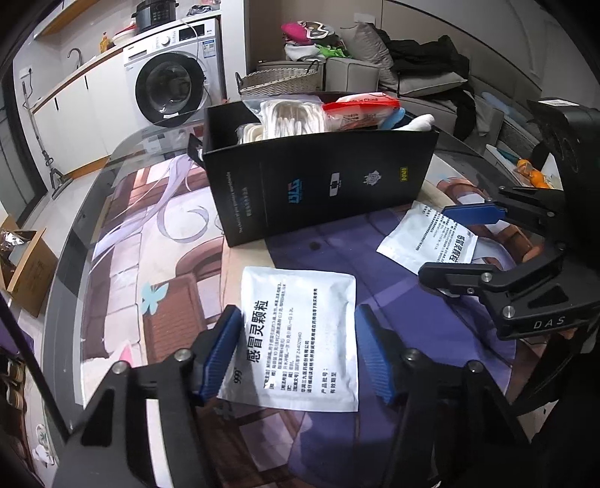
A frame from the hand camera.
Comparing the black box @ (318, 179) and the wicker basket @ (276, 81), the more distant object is the wicker basket.
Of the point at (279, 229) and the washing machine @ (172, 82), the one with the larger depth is the washing machine @ (172, 82).
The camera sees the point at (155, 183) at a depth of 0.223 m.
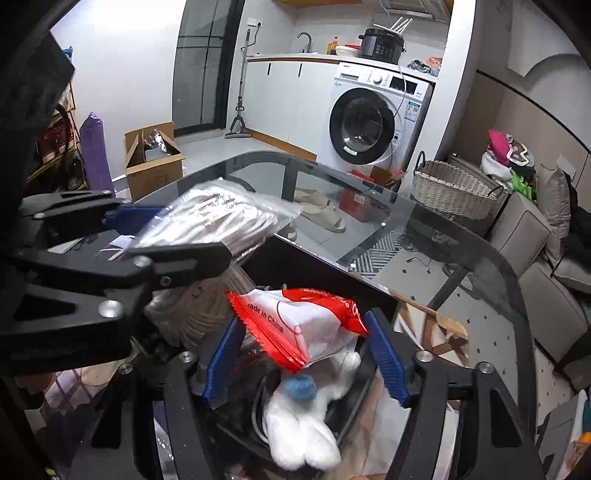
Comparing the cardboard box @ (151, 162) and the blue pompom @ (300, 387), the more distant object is the cardboard box.
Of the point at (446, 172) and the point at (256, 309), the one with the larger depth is the point at (446, 172).
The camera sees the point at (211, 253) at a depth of 0.101 m.
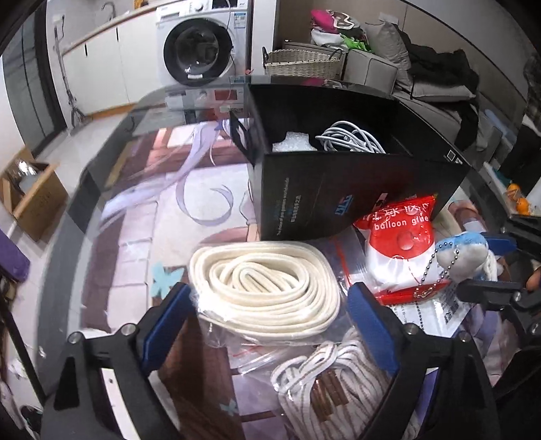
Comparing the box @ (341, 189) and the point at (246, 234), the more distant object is the point at (246, 234).
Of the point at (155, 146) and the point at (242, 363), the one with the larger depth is the point at (155, 146).
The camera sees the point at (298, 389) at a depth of 0.076 m.
